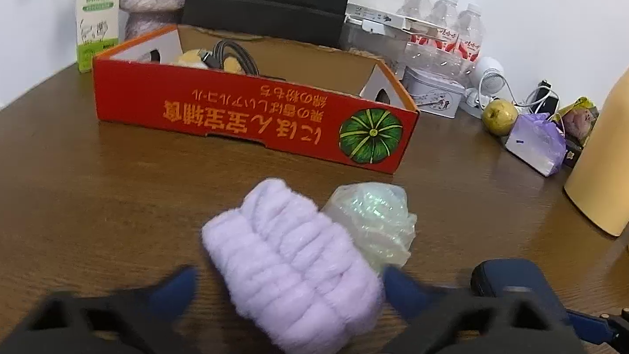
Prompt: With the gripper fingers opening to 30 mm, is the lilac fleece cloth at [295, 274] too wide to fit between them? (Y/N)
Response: Y

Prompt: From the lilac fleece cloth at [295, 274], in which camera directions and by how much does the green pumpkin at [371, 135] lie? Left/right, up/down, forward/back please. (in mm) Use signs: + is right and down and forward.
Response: +73, -84, +163

